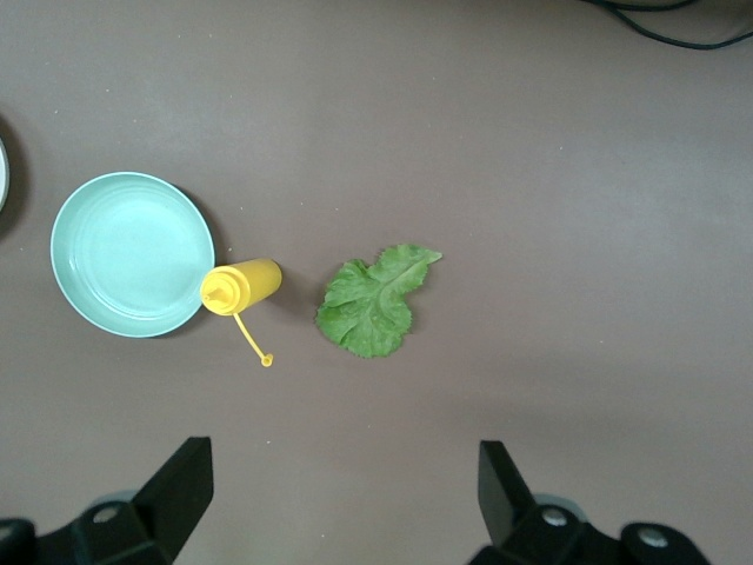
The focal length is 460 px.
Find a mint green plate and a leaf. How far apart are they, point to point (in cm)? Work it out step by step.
Mint green plate: at (132, 250), depth ≈ 56.0 cm
Leaf: at (365, 314), depth ≈ 56.0 cm
Offset across the image ≈ 29.9 cm
Depth offset = 56.0 - 56.0 = 0.0 cm
Straight-line distance = sqrt(offset across the image^2 + depth offset^2) = sqrt(29.9^2 + 0.0^2) = 29.9 cm
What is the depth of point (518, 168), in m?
0.54
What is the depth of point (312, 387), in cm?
58.6
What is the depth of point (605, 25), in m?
0.52
